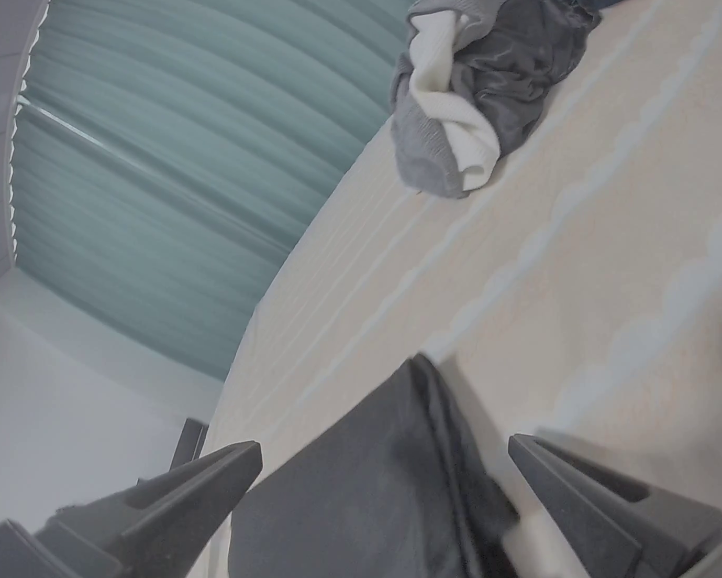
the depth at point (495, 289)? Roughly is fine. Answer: Approximately 139mm
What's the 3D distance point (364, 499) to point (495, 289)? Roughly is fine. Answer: Approximately 136mm
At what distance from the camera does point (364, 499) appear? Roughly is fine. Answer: Approximately 122mm
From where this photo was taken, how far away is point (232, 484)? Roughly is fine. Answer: Approximately 67mm
